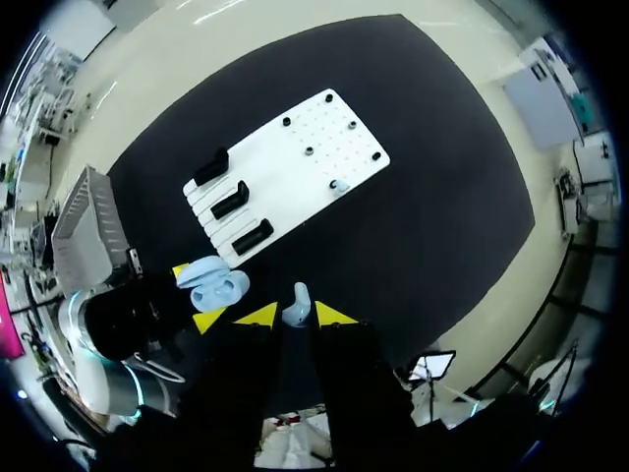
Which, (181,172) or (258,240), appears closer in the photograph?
(258,240)

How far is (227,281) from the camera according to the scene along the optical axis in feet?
0.501

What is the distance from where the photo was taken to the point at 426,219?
0.960 feet

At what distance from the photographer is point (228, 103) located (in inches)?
11.71

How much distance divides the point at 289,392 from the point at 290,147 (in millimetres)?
435

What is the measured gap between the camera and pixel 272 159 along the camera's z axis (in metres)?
0.292

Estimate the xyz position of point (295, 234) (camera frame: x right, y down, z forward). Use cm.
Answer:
(-1.1, 0.7, 29.8)

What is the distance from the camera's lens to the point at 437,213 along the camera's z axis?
0.292 meters

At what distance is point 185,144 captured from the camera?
0.990ft

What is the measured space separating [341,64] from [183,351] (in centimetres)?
63.3

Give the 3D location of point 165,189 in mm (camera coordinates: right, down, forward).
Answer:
(-243, -72, 305)

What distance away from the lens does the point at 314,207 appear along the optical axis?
0.293 meters

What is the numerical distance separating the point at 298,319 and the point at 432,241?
291 mm

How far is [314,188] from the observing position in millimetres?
292

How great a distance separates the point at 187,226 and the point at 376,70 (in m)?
0.443

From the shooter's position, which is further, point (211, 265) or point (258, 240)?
point (258, 240)

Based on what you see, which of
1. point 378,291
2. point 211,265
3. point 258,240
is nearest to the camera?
point 211,265
